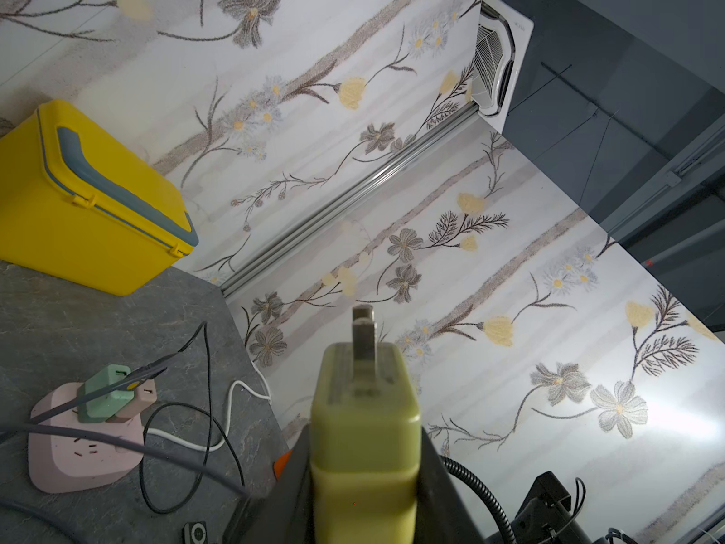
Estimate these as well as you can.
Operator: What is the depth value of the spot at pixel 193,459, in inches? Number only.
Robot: 18.3
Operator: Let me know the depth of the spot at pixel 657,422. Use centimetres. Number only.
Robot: 66.2
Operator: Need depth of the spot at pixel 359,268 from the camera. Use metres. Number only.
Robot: 0.915
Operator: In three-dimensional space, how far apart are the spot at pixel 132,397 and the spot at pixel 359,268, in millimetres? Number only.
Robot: 642
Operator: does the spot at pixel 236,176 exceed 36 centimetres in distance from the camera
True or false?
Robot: true
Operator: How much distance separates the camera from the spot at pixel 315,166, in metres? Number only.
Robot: 0.821
